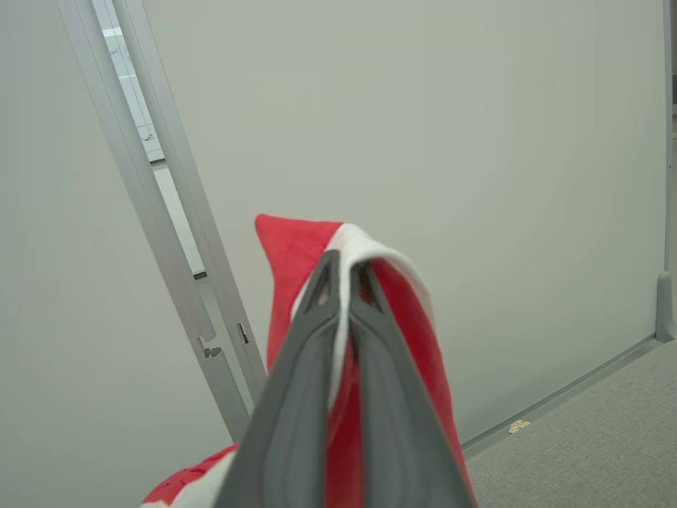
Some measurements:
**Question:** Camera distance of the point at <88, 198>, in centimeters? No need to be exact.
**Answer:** About 41 cm.

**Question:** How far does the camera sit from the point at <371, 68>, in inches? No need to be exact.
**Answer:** About 20 in.

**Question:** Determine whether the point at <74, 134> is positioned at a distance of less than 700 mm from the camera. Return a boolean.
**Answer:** True

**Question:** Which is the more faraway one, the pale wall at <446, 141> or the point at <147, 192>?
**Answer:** The pale wall at <446, 141>.

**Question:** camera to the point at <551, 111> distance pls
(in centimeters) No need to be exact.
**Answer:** About 62 cm.

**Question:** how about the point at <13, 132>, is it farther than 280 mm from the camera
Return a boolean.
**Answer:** True

